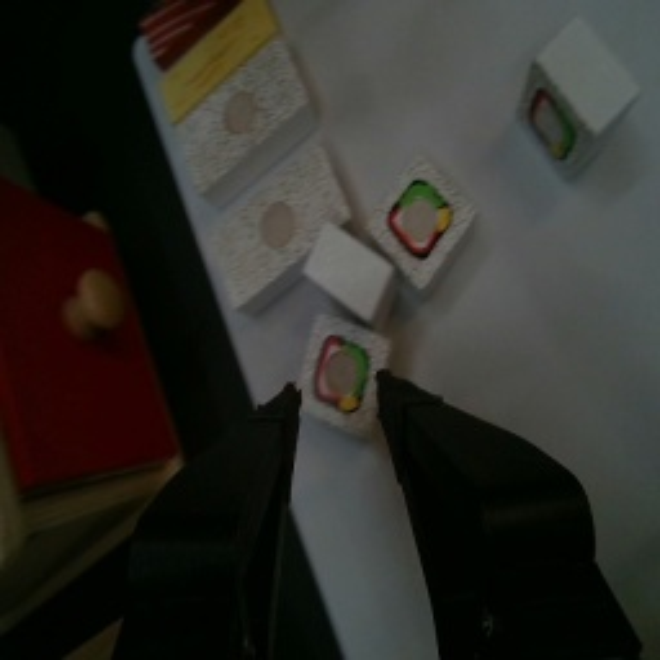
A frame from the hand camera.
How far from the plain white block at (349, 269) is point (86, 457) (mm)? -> Roughly 135 millimeters.
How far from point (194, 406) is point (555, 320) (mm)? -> Roughly 196 millimeters.
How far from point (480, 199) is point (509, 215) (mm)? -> Roughly 15 millimeters.
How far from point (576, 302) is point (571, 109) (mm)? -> Roughly 66 millimeters.
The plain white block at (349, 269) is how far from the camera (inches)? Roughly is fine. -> Approximately 7 inches.
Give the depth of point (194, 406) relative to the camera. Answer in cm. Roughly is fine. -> Approximately 23 centimeters.
